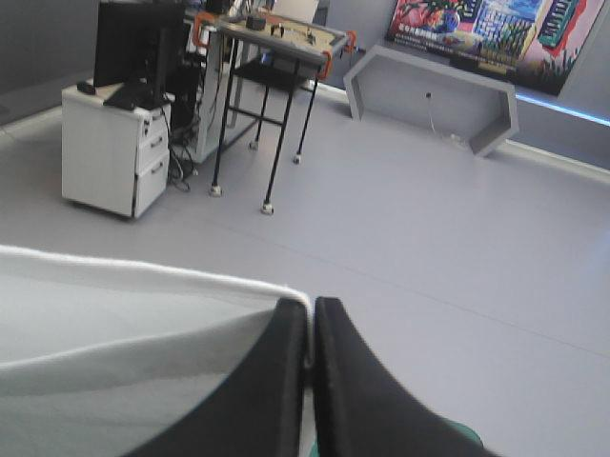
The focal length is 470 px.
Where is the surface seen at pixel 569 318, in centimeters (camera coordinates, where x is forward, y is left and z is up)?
(238.4, -133.0, -56.2)

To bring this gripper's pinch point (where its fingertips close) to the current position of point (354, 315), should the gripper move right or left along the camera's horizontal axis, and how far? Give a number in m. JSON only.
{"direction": "right", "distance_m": 0.212}

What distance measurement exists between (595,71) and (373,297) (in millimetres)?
3311

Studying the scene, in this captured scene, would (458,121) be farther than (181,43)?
Yes

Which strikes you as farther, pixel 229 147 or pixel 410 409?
pixel 229 147

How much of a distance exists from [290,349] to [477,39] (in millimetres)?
4613

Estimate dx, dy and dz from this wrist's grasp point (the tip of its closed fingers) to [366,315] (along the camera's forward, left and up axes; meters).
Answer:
(1.916, -0.268, -0.440)

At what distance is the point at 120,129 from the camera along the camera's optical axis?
205.4cm

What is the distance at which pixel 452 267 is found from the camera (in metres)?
2.540

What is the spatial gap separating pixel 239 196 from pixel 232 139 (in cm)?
63.3

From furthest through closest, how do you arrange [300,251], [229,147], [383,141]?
[383,141] > [229,147] > [300,251]

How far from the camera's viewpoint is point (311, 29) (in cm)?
293.3

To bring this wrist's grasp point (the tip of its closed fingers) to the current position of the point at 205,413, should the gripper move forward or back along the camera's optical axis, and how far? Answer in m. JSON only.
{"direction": "back", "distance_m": 0.053}

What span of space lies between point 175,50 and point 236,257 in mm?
1037

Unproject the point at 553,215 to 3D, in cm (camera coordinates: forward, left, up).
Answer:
(346.6, -181.8, -6.7)

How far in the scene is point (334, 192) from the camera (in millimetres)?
2953

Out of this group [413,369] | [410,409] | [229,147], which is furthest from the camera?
[229,147]

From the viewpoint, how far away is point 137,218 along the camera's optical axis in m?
2.257

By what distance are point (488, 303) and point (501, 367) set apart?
421mm

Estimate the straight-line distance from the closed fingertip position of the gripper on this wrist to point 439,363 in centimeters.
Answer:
195.7

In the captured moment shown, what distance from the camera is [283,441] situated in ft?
0.203

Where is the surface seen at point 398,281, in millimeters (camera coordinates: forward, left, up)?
(2309, -464, -367)

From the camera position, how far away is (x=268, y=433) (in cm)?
6.3

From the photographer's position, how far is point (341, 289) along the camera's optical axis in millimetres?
2146

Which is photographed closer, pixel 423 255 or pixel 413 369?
pixel 413 369

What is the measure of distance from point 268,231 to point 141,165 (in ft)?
2.270

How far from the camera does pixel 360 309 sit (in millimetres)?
2065
